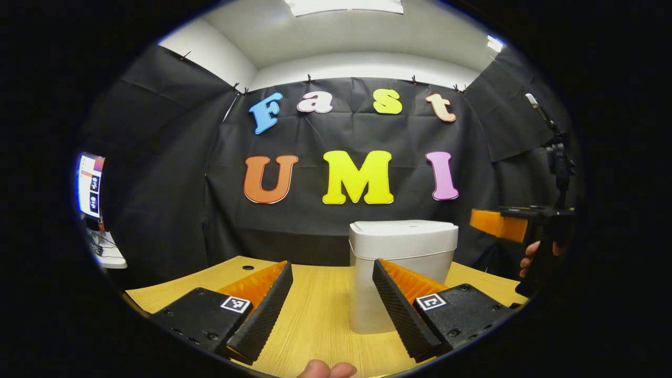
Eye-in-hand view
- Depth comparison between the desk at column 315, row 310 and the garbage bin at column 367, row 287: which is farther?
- the desk
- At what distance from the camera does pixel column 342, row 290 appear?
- around 50.2 cm
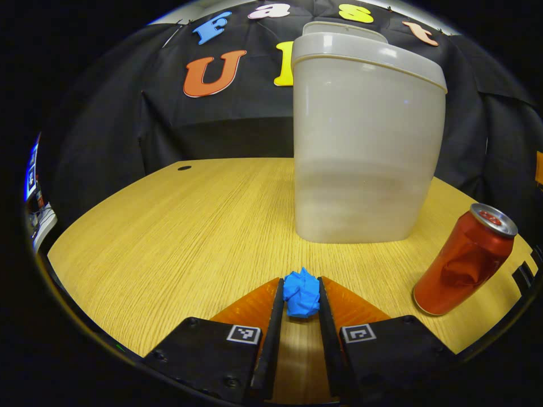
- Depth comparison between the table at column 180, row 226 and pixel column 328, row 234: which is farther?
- the table at column 180, row 226
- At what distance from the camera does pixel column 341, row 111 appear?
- around 14.5 cm
